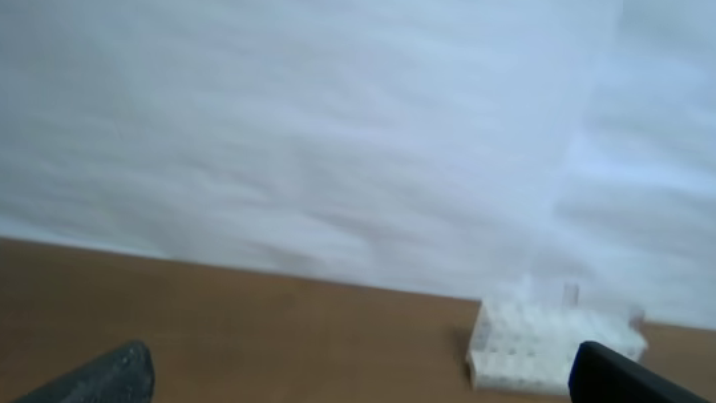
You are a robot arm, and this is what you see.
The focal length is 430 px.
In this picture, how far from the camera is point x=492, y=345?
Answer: 49.1 centimetres.
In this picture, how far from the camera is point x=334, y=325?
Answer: 56.7 centimetres.
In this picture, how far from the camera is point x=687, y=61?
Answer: 53.9 centimetres.
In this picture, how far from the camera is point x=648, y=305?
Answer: 67.3 centimetres.
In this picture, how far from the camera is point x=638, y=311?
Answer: 67.7 centimetres.
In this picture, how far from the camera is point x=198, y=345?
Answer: 50.0 centimetres.
